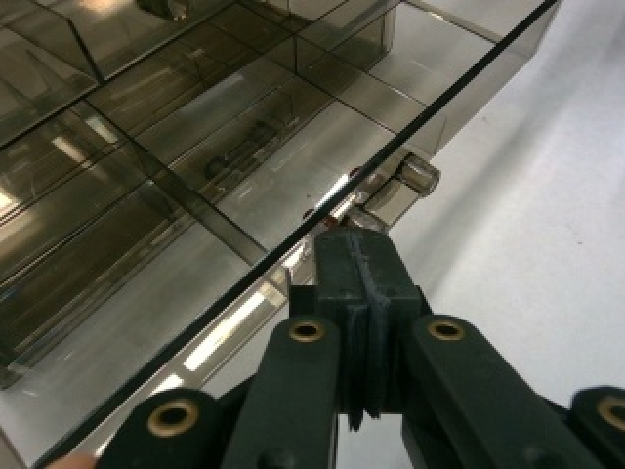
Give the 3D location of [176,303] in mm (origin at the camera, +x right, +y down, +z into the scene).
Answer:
(-50, 26, 157)

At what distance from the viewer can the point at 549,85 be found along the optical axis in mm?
215

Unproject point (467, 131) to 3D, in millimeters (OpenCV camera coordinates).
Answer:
(73, -48, 199)

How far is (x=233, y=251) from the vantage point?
0.169 m

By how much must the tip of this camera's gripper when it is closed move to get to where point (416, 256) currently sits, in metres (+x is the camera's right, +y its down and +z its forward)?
(0.030, 0.001, 0.049)

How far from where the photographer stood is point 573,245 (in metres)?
0.161

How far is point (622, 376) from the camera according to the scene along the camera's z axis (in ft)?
0.437

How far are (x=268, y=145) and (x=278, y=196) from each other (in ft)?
0.087

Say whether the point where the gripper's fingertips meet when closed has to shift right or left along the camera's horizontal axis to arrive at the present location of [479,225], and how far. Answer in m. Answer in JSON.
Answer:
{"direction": "right", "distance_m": 0.057}

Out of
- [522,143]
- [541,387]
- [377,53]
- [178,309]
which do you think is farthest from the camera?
[377,53]

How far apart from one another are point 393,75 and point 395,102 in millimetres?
22

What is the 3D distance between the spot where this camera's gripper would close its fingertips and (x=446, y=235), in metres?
0.069

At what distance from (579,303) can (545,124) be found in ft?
0.309

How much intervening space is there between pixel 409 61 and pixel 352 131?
6.4cm

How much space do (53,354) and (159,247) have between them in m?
0.052

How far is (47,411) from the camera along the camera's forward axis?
0.137 metres

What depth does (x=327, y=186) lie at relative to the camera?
18.5 centimetres

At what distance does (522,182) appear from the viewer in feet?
0.592

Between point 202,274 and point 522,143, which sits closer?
point 202,274

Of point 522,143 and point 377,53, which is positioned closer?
point 522,143

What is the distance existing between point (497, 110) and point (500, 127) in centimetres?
1.3

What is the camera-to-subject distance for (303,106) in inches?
7.98

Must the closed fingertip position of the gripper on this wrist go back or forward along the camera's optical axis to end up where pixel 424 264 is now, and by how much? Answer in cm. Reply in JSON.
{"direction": "forward", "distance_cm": 4.7}

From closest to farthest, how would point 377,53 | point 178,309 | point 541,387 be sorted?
point 541,387 < point 178,309 < point 377,53

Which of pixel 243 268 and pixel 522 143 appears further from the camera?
pixel 522 143

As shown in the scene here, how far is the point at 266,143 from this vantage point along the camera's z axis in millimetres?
192

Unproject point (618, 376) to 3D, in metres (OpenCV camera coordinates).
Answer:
(0.097, 0.045, 0.133)
